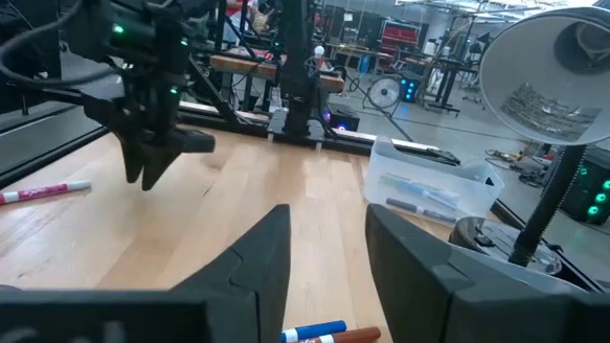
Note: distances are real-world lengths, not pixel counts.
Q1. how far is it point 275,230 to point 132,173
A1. Estimated: 387mm.

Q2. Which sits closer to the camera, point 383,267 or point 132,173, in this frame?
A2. Point 383,267.

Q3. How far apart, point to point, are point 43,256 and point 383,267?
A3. 343mm

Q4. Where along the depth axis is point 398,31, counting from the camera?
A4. 3822mm from the camera.

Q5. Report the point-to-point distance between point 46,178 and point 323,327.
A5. Around 390mm, point to point.

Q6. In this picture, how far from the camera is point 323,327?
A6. Approximately 299mm.

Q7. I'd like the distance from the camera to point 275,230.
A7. I'd estimate 85mm.

